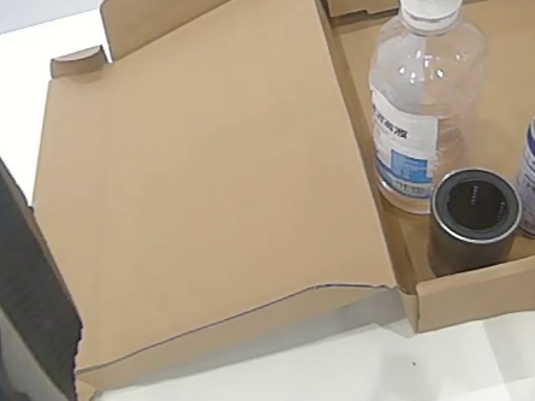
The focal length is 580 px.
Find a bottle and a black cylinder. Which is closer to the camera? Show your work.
Bottle: at (429, 59), depth ~ 30.0 cm
Black cylinder: at (473, 200), depth ~ 34.2 cm
Compare the depths: 30.0 < 34.2
Closer: bottle
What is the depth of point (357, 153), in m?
0.370
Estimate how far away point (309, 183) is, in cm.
37.3
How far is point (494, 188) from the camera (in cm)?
33.6
